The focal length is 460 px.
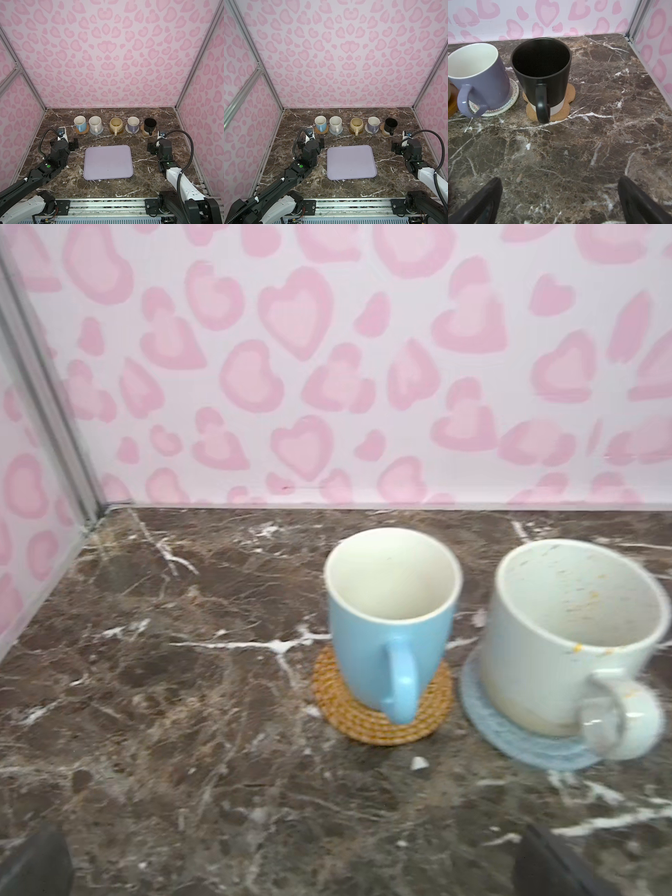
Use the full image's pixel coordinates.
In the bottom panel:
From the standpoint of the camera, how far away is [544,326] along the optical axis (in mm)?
463

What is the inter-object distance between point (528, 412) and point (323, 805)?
413 millimetres

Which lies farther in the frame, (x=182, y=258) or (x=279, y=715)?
(x=182, y=258)

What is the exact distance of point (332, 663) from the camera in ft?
1.229

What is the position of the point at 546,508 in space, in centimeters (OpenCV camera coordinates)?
(22.2, -4.9, 52.8)

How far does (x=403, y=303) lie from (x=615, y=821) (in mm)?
421

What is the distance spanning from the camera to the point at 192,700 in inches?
14.05

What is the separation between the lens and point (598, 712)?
26.4 centimetres

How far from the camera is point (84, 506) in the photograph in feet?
1.907

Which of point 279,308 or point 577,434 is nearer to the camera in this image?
point 279,308

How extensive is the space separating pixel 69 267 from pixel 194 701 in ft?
1.377

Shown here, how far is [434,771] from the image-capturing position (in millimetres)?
314

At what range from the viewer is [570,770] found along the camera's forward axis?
314 mm

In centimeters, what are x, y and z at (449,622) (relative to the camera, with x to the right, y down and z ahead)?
(6.7, 3.6, 28.7)

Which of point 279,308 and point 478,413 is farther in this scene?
point 478,413

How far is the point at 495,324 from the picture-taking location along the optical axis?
0.464 metres

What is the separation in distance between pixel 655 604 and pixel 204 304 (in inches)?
17.63
